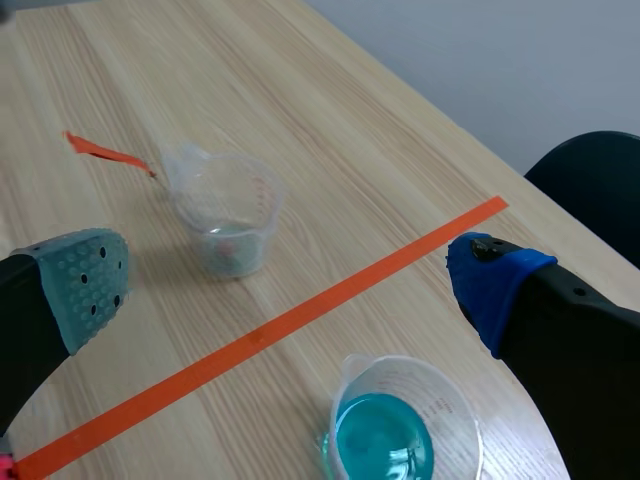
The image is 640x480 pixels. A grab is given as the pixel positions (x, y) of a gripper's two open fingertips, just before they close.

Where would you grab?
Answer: [[194, 266], [210, 230]]

